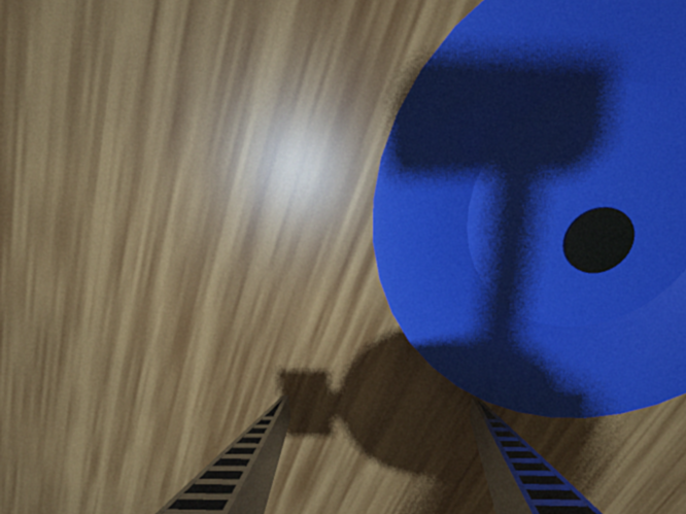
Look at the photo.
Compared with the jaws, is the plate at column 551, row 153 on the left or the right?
right
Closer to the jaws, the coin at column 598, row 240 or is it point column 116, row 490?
coin at column 598, row 240
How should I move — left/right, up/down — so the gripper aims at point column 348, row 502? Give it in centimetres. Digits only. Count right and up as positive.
-2, -6
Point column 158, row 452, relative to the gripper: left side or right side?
left
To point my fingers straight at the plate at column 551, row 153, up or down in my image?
up
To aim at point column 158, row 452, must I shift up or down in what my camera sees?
down
